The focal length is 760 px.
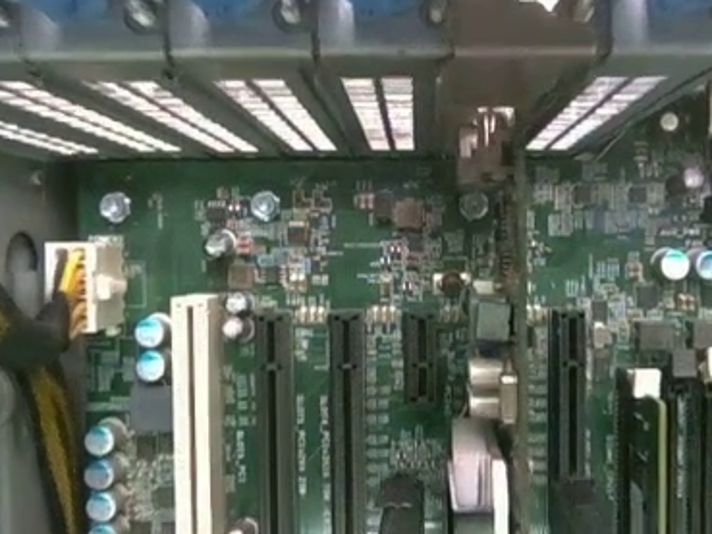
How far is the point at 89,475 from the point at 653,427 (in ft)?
0.490

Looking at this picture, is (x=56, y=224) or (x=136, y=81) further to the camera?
(x=56, y=224)

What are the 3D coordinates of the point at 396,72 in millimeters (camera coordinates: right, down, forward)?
(6, -30, 115)

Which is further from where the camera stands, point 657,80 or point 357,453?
point 357,453

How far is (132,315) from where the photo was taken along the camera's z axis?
22.0 centimetres

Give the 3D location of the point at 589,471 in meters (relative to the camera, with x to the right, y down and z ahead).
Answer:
(0.066, 0.058, 0.208)

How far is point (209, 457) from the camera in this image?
0.680 feet

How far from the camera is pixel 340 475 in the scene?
214mm

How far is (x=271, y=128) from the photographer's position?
0.167m

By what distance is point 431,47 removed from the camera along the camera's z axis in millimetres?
106

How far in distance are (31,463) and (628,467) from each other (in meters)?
0.160

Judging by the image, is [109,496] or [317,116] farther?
[109,496]

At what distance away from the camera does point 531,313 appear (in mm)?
210

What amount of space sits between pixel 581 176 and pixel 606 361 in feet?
0.174

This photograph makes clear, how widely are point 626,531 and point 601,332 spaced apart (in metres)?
0.057

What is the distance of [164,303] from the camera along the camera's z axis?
219 mm

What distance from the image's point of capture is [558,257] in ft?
0.689

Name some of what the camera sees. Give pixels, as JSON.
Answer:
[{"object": "gpu", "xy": [481, 475]}]
